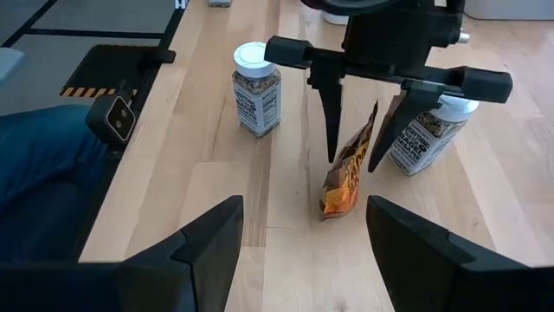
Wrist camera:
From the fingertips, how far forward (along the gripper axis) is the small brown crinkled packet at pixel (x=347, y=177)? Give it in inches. 5.0 in
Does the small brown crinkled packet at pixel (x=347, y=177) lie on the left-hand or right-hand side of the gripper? right
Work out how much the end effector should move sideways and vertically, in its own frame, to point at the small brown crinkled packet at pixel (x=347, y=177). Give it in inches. right by 2.0 in; down by 1.8 in
